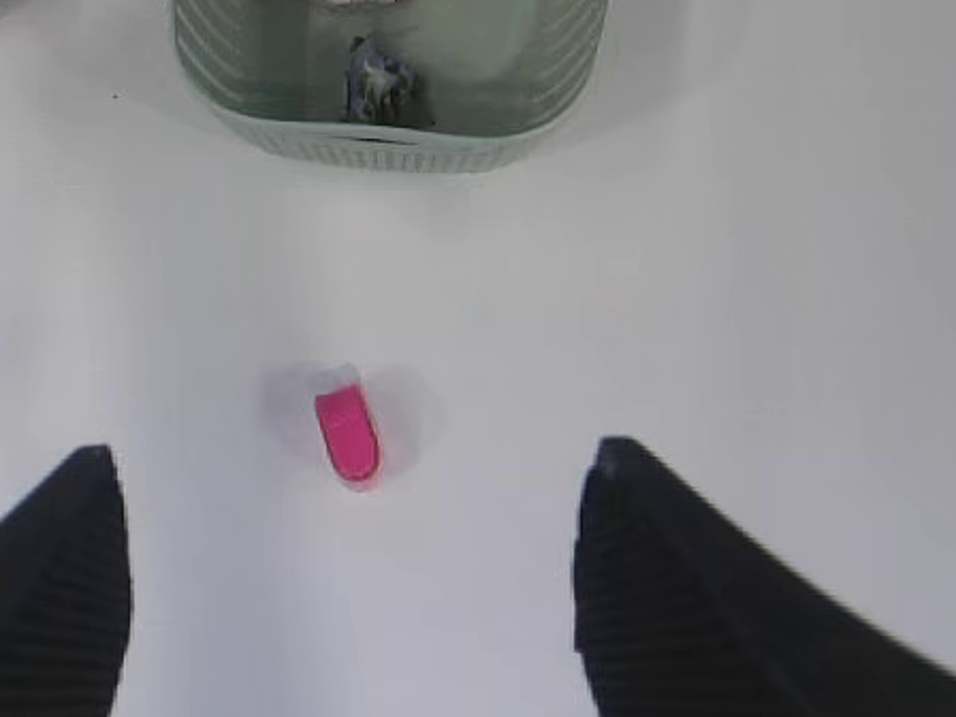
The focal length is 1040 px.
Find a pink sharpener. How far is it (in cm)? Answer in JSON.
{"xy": [342, 410], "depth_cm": 39.5}
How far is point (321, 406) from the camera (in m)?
0.401
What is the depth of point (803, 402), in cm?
41.6
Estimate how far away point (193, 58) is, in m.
0.379
